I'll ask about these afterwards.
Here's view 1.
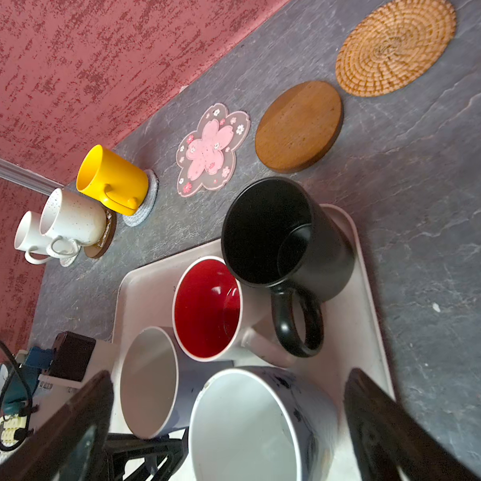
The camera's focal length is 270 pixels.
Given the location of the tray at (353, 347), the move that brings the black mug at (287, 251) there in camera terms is 4 centimetres to the right, 7 centimetres down and 6 centimetres back.
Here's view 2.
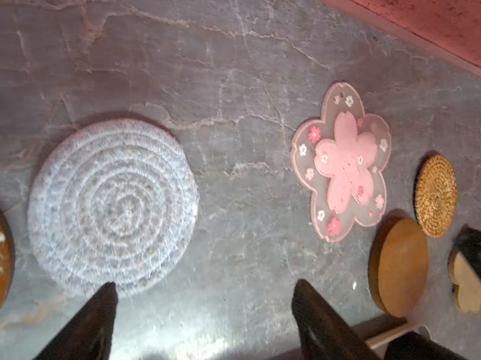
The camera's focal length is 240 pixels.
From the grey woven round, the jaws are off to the right as seen in the photo.
